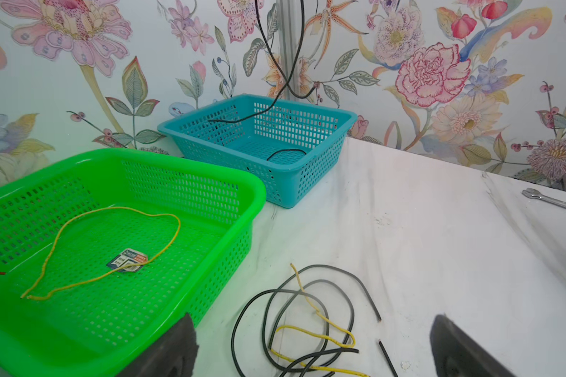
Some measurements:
My fingers vs the small paper tag: how far apart, left to right? Answer in mm.
Answer: left 271
L/R offset to the green basket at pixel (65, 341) from the tips? Answer in mm.
Answer: left 270
Along the approach vector, what's the offset from the TCP to the green basket? Answer in mm.
Answer: 103
Along the direction of approach, how far does the small paper tag lie ahead of the tips? Answer in mm.
Answer: 215
